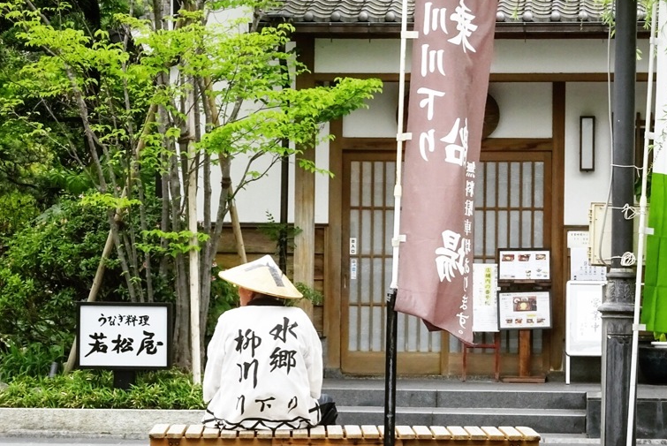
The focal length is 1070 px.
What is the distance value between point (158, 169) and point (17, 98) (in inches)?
102

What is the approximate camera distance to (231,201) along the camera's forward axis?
12941 mm

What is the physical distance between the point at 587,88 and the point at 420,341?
4.12 meters

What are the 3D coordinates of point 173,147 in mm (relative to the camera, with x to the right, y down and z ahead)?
(-1968, -924, 13082)

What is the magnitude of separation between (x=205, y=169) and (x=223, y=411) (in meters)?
6.16

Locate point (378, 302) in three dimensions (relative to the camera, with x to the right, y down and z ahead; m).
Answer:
(0.62, 1.09, 14.61)

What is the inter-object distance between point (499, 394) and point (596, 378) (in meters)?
1.77

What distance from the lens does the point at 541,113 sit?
14.6m

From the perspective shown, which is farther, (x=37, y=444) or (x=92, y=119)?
(x=92, y=119)

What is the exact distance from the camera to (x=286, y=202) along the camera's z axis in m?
14.2

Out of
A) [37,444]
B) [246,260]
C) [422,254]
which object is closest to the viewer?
[422,254]

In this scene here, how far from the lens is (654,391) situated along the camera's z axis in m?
13.0

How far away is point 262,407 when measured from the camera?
7349 mm

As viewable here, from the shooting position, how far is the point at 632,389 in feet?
23.6

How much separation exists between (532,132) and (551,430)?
13.8 feet

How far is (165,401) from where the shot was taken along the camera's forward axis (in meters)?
12.1

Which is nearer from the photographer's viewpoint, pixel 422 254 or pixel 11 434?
pixel 422 254

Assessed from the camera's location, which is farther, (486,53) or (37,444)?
(37,444)

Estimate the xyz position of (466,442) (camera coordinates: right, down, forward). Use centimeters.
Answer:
(91, 151, 732)

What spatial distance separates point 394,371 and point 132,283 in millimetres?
6764

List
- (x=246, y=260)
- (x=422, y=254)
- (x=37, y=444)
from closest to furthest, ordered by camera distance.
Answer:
(x=422, y=254), (x=37, y=444), (x=246, y=260)

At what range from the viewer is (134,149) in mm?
13282

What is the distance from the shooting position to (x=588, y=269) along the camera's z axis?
14131mm
